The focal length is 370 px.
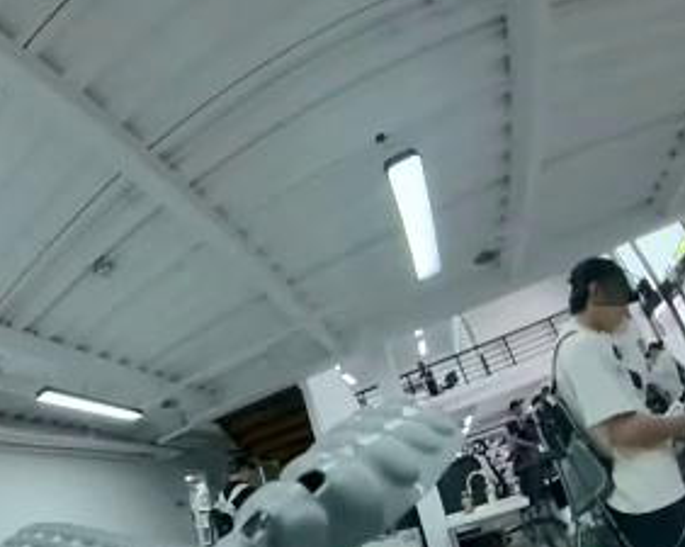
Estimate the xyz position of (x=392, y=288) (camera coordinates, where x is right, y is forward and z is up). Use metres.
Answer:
(0.619, 4.806, -0.171)

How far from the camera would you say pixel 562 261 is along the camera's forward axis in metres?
4.630

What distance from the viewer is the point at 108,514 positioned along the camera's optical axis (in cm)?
319.5

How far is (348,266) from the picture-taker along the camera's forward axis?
4490 mm

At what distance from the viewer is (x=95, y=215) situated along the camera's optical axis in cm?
263.3

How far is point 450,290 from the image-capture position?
4.711 meters

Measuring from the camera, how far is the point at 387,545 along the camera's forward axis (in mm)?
2799

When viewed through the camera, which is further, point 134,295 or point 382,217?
point 382,217

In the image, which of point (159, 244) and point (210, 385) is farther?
point (210, 385)

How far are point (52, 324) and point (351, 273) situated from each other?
3.427 metres

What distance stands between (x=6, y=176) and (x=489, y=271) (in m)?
4.918

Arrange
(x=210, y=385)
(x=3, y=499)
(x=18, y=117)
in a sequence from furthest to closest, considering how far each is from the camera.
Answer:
(x=210, y=385) → (x=3, y=499) → (x=18, y=117)

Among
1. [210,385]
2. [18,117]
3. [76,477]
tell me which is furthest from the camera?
[210,385]

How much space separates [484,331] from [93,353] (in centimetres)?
494.3

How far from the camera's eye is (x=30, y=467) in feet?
8.737

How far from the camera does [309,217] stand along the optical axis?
393.6 cm

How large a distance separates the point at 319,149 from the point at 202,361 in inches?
115.63

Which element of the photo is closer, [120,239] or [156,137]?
[156,137]

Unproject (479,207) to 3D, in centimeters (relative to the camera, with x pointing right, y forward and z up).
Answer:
(152.2, 438.8, 76.5)

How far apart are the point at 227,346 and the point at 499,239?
143.20 inches

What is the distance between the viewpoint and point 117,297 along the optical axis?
340.4 cm

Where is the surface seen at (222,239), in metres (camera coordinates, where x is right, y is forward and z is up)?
(-1.028, 3.226, 0.335)

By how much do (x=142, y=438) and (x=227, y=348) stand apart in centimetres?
195.2
